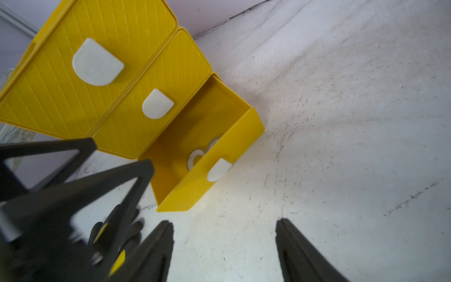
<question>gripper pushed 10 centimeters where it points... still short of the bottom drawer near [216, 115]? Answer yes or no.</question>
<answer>yes</answer>
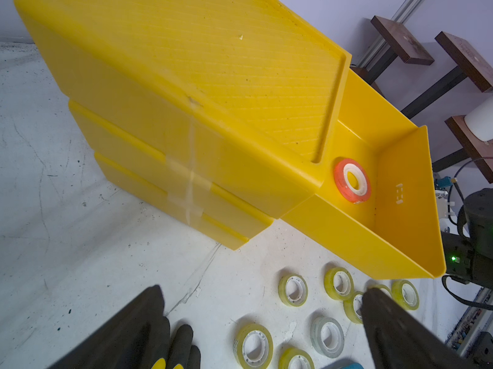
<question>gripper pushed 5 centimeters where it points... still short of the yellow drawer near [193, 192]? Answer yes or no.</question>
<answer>yes</answer>
